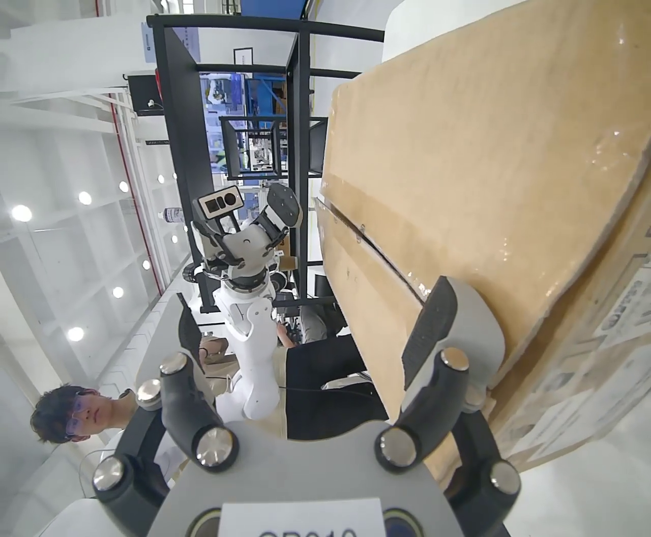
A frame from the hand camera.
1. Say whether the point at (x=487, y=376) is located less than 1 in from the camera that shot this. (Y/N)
N.
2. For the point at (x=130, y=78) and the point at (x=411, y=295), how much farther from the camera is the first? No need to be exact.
The point at (x=130, y=78) is more remote from the camera than the point at (x=411, y=295) by 89 in.
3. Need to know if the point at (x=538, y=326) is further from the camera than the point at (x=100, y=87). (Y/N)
N.
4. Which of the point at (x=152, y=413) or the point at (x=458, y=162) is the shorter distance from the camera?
Out of the point at (x=152, y=413) and the point at (x=458, y=162), closest to the camera is the point at (x=152, y=413).
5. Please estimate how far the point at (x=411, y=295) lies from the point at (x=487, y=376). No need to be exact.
From the point at (x=411, y=295) to the point at (x=487, y=376) it is 3 in.
